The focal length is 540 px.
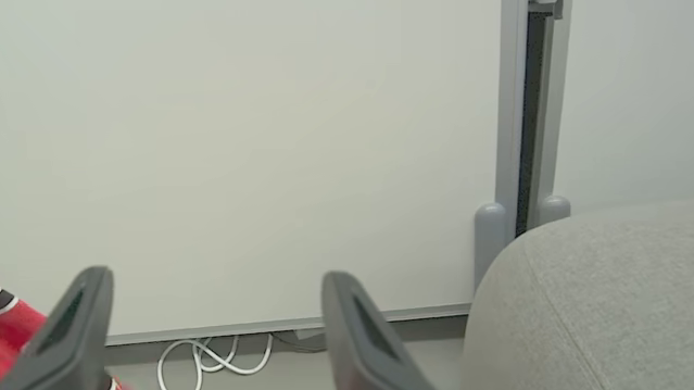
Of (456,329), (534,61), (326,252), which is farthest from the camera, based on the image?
(456,329)

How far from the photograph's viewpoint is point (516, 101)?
737 millimetres

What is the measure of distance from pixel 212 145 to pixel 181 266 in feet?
0.67

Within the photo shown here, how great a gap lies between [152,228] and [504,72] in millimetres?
511

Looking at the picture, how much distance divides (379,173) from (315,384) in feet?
1.10

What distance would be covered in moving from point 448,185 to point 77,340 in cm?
71.7

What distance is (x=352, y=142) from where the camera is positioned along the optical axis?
735 mm

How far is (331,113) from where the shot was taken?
71.7 centimetres

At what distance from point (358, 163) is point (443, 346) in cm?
34.4

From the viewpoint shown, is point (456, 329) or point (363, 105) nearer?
point (363, 105)

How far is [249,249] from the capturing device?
0.78m

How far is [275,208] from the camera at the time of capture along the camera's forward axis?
0.76 meters

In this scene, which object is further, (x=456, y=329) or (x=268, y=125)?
(x=456, y=329)

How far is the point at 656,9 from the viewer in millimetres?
705

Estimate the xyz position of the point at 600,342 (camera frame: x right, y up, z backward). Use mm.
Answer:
(154, -93, -359)

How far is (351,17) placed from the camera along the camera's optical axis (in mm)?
675

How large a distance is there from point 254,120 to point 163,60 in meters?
0.14

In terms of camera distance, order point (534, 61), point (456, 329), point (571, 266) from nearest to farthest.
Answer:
point (571, 266) → point (534, 61) → point (456, 329)

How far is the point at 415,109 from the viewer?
2.379 ft

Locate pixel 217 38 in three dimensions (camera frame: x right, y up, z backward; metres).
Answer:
(-0.161, 0.195, -0.665)

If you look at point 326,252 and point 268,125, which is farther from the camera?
point 326,252

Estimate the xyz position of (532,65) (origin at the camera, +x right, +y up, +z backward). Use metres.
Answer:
(0.217, 0.154, -0.727)

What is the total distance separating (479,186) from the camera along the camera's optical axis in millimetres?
776
